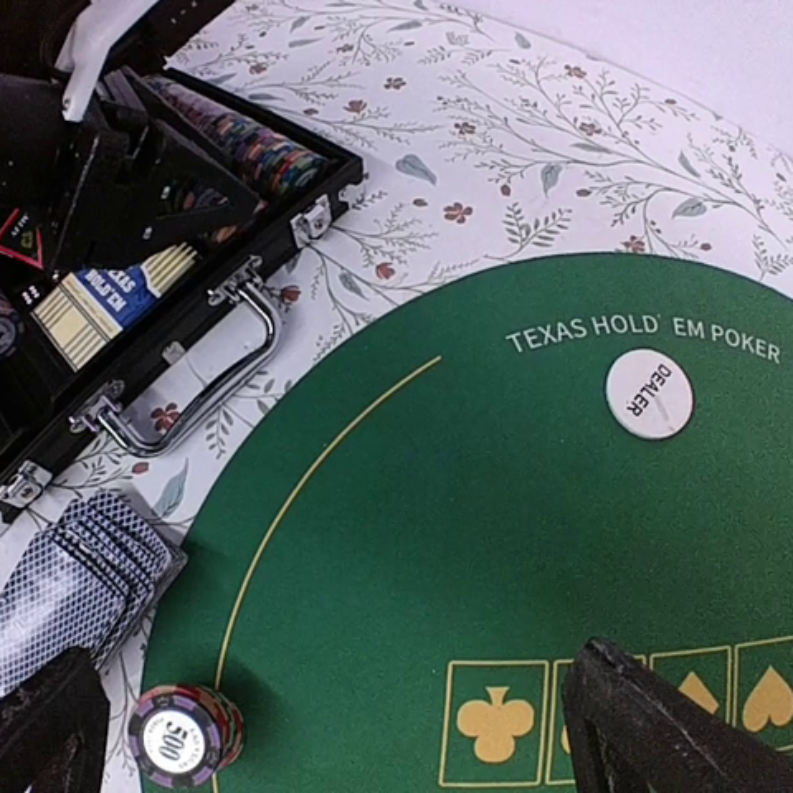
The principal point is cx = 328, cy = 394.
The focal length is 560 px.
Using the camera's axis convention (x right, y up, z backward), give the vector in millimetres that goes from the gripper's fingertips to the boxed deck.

(-118, 104, -193)

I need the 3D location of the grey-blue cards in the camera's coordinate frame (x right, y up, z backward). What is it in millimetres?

(-110, -82, -223)

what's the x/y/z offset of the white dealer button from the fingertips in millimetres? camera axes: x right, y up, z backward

(156, 50, -153)

